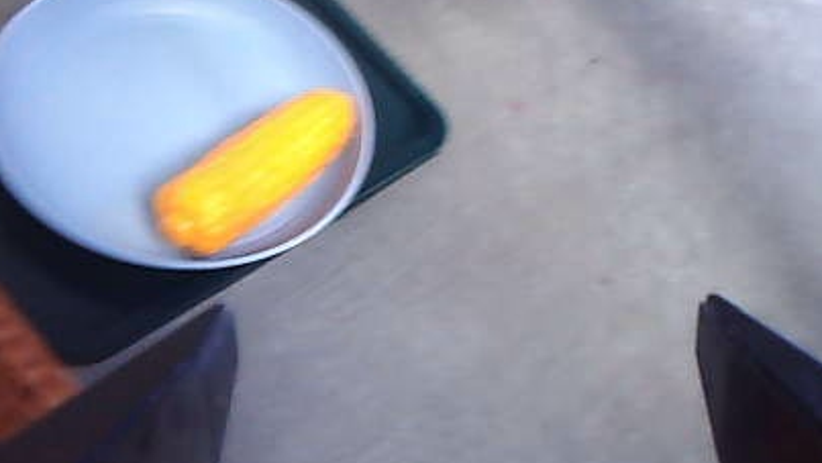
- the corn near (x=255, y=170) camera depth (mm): 503
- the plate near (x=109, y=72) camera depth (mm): 543
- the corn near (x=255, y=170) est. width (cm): 5.0
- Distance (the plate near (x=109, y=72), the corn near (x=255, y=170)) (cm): 11.6
